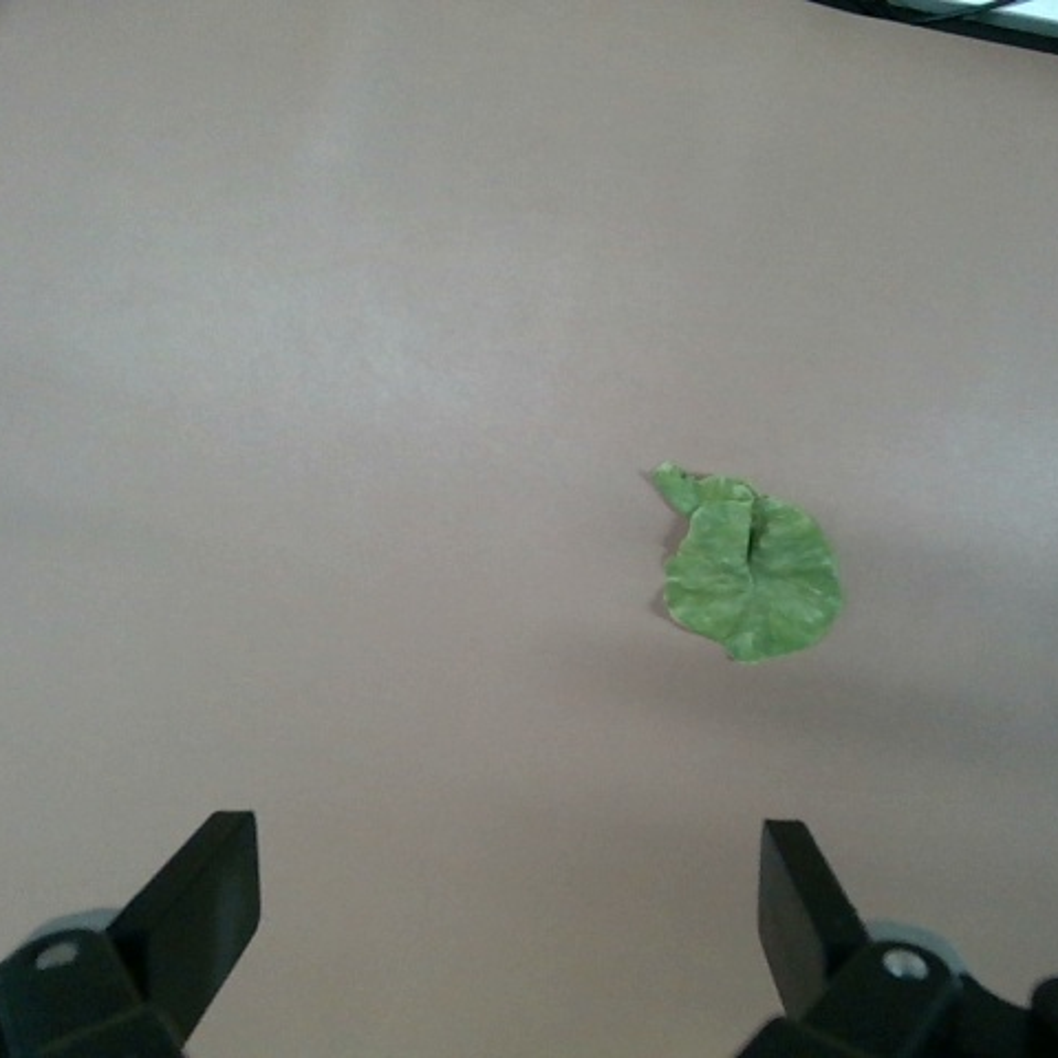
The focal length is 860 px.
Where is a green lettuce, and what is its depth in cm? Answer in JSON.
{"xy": [750, 574], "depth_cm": 54.7}
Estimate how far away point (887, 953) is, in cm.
10.7
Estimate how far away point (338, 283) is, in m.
0.55
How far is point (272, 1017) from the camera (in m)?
0.60
